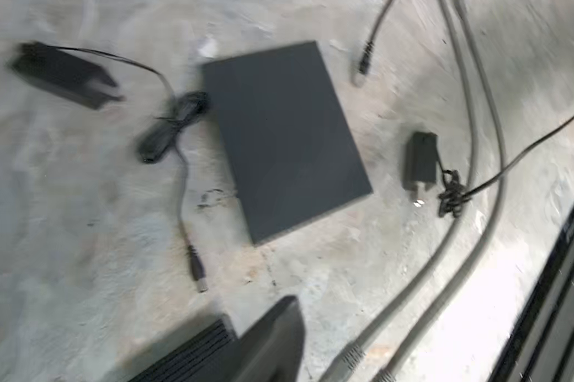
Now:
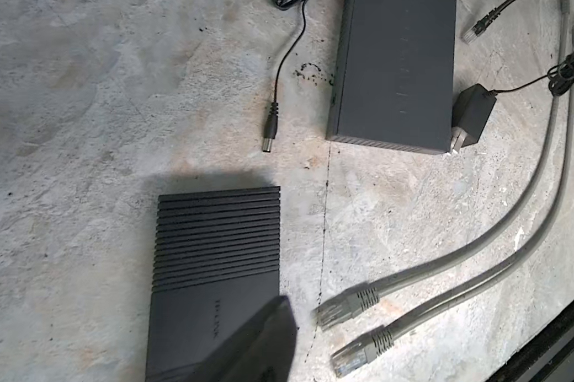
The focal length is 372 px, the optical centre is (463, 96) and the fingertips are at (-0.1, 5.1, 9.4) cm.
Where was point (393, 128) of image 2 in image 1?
[314, 200]
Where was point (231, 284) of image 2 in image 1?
out of view
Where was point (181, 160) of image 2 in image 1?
[128, 345]
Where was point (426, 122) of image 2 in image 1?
[342, 175]
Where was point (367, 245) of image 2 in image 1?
[336, 311]
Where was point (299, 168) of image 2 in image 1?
[242, 286]
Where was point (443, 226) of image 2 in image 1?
[402, 254]
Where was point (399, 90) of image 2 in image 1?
[299, 167]
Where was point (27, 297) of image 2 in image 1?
out of view
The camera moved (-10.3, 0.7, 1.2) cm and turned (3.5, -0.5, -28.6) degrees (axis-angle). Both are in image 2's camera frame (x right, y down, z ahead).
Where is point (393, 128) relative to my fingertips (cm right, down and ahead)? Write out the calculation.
Same point in image 1: (314, 200)
Lens distortion: small
With the camera's turn undone = (314, 200) rotated by (-3.5, 0.5, 28.6) degrees = (278, 139)
Disparity in x = 278 - 393 = -115 px
Pixels from centre = 278 - 463 = -185 px
Depth = (focal length * move right - pixels from centre * move ahead) / disparity = (372 * (-10.3) - (-185) * 1.2) / (-115) = (-3831.6 - (-222)) / (-115) = -3609.6 / (-115) = 31.4 cm
Right of the camera ≈ -5.8 cm
Down from the camera ≈ 2.5 cm
From the fingertips = (right, down, depth) - fingertips = (-5.8, 2.5, 31.4) - (-0.1, 5.1, 9.4) = (-5.7, -2.6, 22.0) cm
Between the fingers? no
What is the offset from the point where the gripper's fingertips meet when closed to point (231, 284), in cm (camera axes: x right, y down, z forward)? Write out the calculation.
Same point in image 1: out of view, so can't triangulate
Depth ≈ 22.6 cm
Right of the camera ≈ -14.1 cm
Down from the camera ≈ 10.7 cm
From the fingertips = (right, down, depth) - fingertips = (-14.1, 10.7, 22.6) - (-0.1, 5.1, 9.4) = (-14.0, 5.6, 13.2) cm
Between the fingers? no
